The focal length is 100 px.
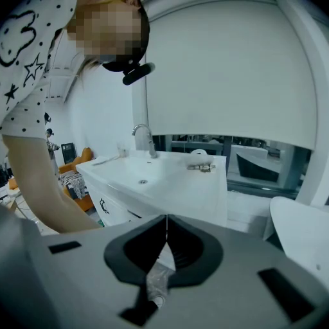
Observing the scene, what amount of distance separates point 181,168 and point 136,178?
0.887ft

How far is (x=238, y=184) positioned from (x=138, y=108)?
4.067 ft

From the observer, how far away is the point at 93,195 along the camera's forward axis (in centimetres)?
67.1

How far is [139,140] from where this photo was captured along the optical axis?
934 mm

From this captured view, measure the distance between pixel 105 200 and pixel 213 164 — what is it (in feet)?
2.296

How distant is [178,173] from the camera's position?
0.503 meters

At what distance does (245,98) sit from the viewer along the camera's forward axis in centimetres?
47.0

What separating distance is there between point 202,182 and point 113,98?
3.855 feet

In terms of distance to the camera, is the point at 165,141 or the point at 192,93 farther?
the point at 165,141

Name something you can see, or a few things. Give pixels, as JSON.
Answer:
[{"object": "white basin worktop", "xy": [180, 187]}]

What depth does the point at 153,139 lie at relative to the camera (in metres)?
1.094

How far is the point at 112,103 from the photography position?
0.909 metres

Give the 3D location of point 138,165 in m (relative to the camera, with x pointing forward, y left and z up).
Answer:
(0.692, 0.194, -0.012)

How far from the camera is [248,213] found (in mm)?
551

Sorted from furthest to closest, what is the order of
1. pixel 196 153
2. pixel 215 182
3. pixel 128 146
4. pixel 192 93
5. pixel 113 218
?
pixel 128 146, pixel 192 93, pixel 113 218, pixel 196 153, pixel 215 182

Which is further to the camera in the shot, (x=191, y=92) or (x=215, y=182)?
(x=191, y=92)

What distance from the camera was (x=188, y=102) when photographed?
0.694m

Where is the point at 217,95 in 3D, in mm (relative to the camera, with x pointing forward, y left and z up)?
(567, -384, 510)
